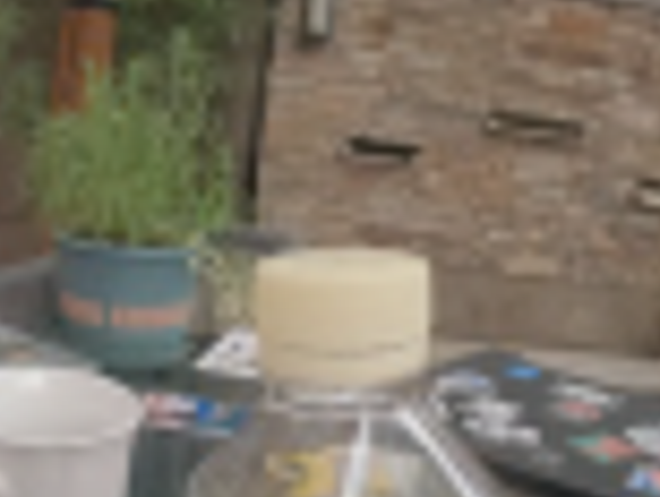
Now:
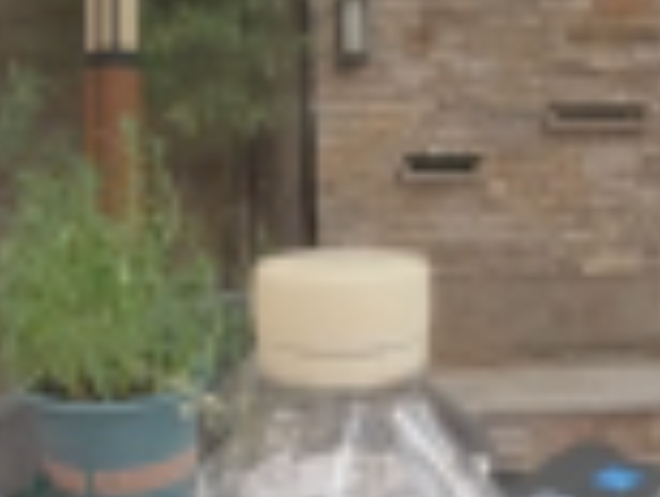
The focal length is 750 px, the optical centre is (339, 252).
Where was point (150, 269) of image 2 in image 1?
[177, 152]
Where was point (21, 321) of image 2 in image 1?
[71, 173]
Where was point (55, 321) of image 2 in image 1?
[99, 180]
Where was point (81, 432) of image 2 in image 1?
[103, 270]
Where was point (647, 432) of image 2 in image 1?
hidden
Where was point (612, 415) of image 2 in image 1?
hidden
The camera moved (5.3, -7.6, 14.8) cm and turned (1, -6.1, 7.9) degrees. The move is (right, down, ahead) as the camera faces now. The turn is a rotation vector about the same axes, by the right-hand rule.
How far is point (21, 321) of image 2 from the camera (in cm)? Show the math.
Match in image 1: (71, 173)
Lens distortion: too large to triangulate
Depth ~ 50.3 cm
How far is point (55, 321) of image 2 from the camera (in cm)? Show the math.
Match in image 1: (99, 180)
Lens distortion: too large to triangulate
Depth ~ 49.7 cm
